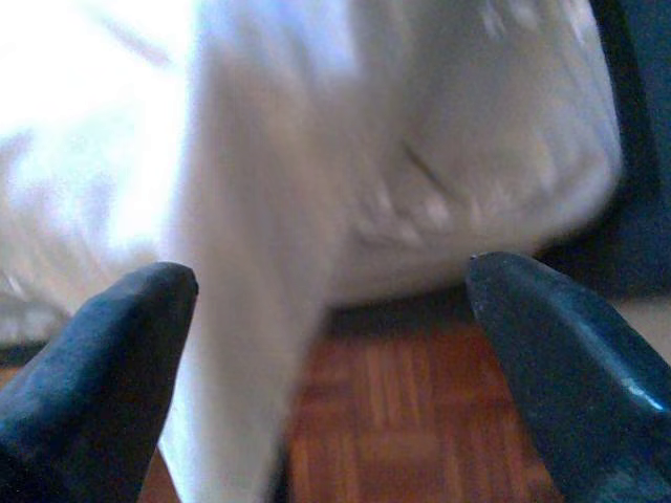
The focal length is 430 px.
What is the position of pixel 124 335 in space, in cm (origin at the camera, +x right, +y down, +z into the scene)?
(-3.3, 1.4, 6.6)

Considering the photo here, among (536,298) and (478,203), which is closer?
(536,298)

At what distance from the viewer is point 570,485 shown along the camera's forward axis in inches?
2.71

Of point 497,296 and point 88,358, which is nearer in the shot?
point 88,358

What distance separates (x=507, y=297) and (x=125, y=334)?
7.0cm

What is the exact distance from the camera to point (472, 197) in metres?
0.258

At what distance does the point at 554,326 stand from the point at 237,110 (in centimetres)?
9.5

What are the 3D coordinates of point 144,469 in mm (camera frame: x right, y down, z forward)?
(-34, 39, 74)

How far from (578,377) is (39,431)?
7.5 centimetres

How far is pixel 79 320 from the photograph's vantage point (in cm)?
6.7

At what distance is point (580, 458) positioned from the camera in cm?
6.5

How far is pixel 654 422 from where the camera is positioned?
5.5cm

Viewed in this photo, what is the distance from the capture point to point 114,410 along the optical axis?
0.062m

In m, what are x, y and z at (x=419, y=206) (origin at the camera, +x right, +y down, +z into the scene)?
(0.051, -0.024, 0.256)

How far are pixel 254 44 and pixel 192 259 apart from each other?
6.4 centimetres

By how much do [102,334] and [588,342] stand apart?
2.89 inches

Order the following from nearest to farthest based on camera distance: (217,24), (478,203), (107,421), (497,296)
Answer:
(107,421) < (497,296) < (217,24) < (478,203)

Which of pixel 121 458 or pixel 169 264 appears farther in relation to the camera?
pixel 169 264

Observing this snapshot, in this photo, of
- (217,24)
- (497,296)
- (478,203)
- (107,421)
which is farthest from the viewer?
(478,203)

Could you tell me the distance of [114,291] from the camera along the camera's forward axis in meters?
0.075

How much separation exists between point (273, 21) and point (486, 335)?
0.350 ft

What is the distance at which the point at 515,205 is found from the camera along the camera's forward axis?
0.261m

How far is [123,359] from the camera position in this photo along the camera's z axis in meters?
0.064
